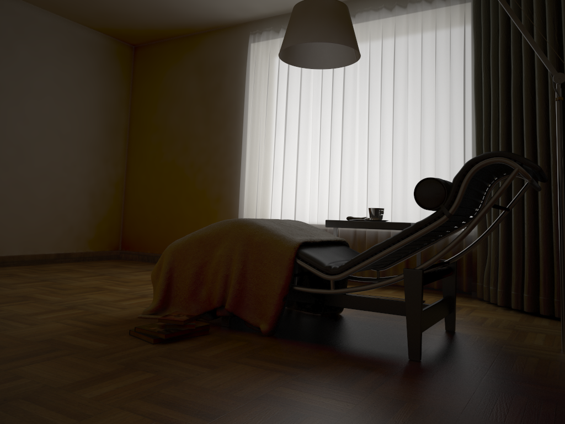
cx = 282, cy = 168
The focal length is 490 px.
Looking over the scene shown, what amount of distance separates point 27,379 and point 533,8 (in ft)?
10.8

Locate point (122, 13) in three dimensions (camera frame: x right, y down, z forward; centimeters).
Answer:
(-158, -152, 481)

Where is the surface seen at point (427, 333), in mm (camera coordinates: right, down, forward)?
(687, 782, 2303)

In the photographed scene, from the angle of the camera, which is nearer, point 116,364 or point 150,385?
point 150,385

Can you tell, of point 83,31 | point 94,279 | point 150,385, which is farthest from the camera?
point 83,31

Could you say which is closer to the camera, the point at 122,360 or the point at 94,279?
the point at 122,360

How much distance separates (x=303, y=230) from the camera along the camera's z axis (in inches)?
99.1

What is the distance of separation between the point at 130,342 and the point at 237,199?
9.19 feet

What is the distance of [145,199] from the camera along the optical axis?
5.38 m

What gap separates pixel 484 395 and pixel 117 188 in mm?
4733

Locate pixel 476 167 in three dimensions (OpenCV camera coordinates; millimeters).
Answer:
(728, -2, 1823)

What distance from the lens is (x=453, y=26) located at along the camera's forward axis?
12.3 ft

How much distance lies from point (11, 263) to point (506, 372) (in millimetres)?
4239

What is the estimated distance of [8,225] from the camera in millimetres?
4427

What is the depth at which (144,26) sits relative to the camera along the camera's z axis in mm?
5127

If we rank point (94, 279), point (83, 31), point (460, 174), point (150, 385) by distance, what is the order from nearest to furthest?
1. point (150, 385)
2. point (460, 174)
3. point (94, 279)
4. point (83, 31)

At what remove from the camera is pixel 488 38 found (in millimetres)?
3422

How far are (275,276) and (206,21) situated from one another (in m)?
3.46

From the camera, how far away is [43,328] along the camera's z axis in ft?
7.03

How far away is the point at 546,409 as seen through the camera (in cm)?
140

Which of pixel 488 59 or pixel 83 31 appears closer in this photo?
pixel 488 59

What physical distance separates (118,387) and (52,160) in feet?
12.7

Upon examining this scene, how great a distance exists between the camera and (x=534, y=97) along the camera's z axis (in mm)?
3007
